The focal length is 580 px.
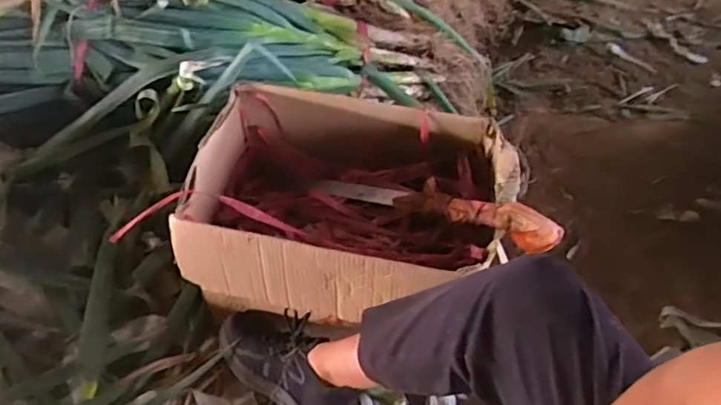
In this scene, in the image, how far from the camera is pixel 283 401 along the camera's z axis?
2.626 feet

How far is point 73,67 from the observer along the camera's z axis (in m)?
0.977

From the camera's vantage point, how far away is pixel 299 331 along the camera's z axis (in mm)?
816

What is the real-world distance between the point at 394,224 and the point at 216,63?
1.346 feet

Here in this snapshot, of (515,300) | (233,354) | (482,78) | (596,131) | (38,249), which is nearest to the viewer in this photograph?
(515,300)

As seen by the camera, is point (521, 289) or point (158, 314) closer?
point (521, 289)

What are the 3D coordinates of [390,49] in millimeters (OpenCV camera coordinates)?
(60, -305, 1146)

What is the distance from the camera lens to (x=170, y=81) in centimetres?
95.5

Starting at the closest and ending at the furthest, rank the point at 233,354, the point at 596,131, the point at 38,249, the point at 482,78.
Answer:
the point at 233,354
the point at 38,249
the point at 596,131
the point at 482,78

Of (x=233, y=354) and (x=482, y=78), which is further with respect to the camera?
(x=482, y=78)

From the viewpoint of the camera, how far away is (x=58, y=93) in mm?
983

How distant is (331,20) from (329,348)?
64.8 cm

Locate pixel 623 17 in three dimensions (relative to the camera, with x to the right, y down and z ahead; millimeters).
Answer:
(796, -560, 1741)

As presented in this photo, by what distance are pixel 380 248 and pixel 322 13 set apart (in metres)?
0.534

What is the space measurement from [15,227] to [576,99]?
1202 mm

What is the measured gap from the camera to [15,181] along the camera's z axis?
0.953 meters

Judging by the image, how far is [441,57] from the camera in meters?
1.154

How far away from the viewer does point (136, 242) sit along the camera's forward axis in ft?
3.368

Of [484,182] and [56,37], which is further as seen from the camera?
[56,37]

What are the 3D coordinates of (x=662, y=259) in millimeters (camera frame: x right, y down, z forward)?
(552, 105, 1054)

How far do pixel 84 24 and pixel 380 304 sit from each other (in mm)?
694

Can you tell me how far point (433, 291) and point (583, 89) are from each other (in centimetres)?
93.6

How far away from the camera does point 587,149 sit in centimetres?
109.7
